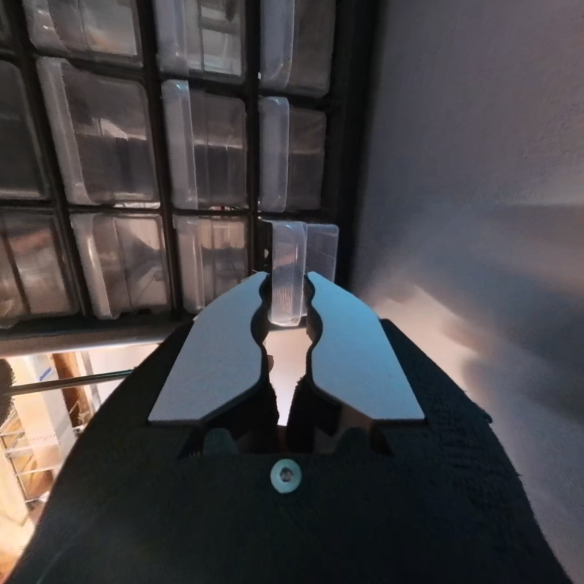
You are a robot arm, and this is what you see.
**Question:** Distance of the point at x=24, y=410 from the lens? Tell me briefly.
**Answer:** The camera sees the point at x=24, y=410 at a depth of 2829 millimetres.

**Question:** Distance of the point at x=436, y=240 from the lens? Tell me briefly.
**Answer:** The camera sees the point at x=436, y=240 at a depth of 109 millimetres.

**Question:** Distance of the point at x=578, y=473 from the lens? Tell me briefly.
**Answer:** The camera sees the point at x=578, y=473 at a depth of 69 millimetres.

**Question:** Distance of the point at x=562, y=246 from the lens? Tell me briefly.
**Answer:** The camera sees the point at x=562, y=246 at a depth of 70 millimetres.

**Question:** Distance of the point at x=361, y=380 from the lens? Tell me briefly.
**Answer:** The camera sees the point at x=361, y=380 at a depth of 72 millimetres.

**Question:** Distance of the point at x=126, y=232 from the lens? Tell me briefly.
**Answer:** The camera sees the point at x=126, y=232 at a depth of 136 millimetres.

